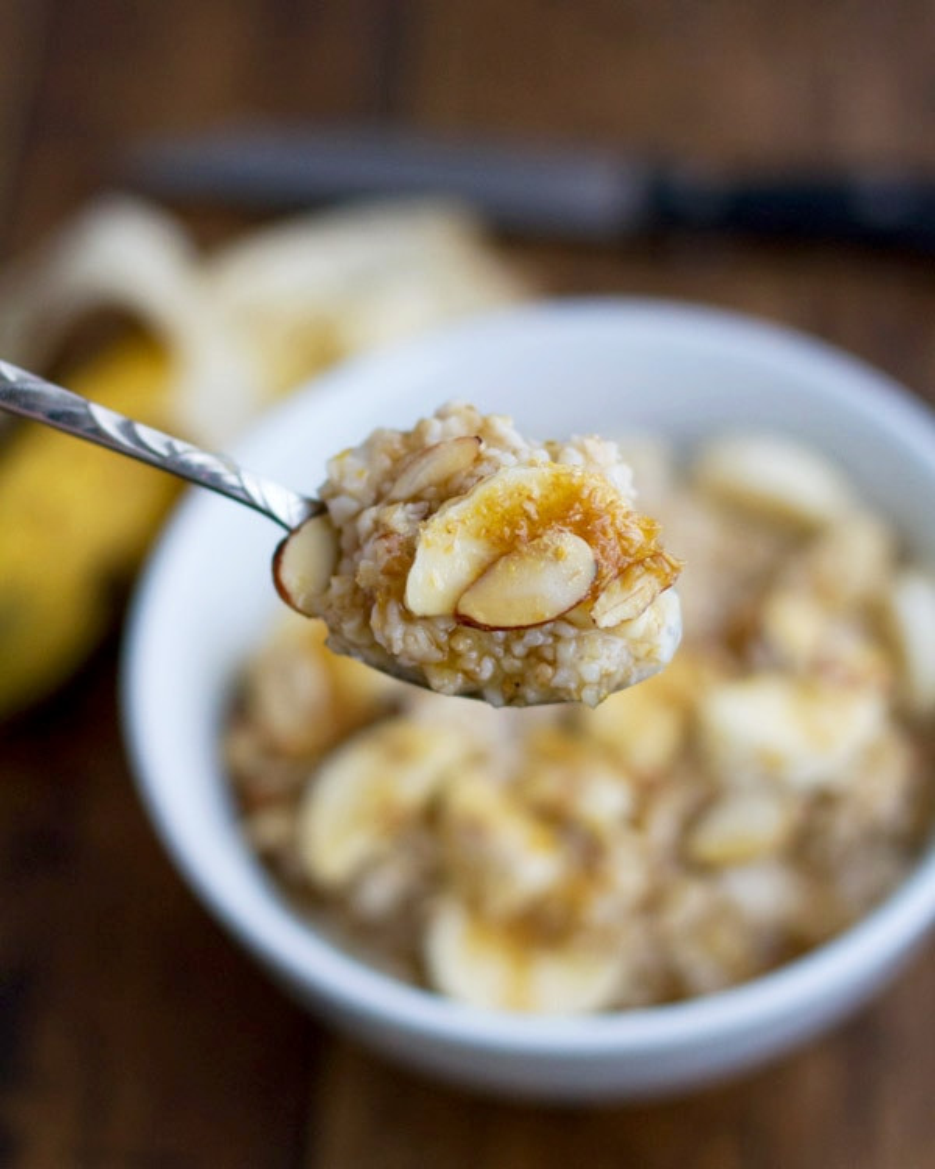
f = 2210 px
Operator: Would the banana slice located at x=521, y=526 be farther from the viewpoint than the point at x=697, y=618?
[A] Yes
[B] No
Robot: B
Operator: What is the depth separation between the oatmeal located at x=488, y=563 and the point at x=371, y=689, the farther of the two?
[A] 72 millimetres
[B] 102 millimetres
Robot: B
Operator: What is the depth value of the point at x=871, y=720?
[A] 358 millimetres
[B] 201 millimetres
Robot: A
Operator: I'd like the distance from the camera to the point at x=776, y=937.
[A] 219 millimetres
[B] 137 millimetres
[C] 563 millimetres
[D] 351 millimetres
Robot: D
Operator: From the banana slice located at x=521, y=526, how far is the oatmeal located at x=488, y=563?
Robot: 6 millimetres
